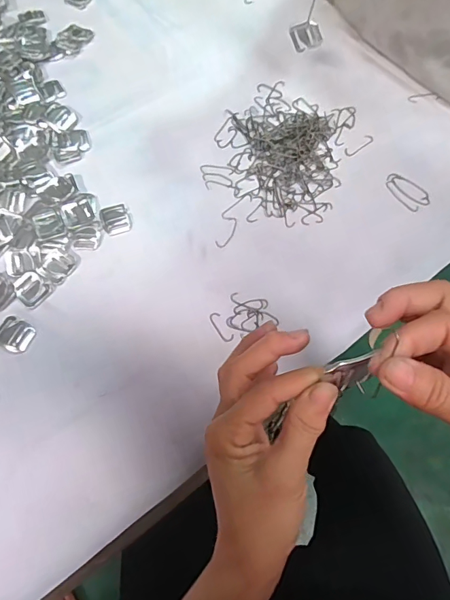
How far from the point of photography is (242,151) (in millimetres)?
497

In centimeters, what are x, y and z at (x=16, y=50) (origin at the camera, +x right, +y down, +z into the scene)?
(-26.7, -32.0, 52.8)

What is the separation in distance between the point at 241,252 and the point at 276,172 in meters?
0.11

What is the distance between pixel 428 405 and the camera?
185mm

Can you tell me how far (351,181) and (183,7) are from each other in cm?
36.1

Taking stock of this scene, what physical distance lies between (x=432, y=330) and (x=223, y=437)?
12.0cm

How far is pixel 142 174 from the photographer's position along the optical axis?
482 millimetres

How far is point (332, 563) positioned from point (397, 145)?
1.657ft

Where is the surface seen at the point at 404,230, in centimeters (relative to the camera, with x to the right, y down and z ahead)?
(20.6, -7.9, 47.1)

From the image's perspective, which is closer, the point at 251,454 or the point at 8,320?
the point at 251,454

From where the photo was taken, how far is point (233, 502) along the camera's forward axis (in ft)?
0.71

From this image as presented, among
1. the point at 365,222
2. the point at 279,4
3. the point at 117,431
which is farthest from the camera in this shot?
the point at 279,4

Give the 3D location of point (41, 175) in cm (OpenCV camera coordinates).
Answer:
(-20.9, -14.1, 46.9)

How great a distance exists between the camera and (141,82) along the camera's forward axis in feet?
1.74

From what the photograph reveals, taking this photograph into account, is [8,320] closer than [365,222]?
Yes

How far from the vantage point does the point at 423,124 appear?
1.722 feet

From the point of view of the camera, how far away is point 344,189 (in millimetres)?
485

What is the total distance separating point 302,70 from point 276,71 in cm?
3.5

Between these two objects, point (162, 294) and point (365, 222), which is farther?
point (365, 222)

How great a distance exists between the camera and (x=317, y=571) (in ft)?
1.55

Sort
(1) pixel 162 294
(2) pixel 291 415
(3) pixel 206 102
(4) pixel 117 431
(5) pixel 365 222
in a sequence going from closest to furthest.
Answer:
(2) pixel 291 415, (4) pixel 117 431, (1) pixel 162 294, (5) pixel 365 222, (3) pixel 206 102

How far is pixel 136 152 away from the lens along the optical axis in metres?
0.49

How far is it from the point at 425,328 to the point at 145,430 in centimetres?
27.5
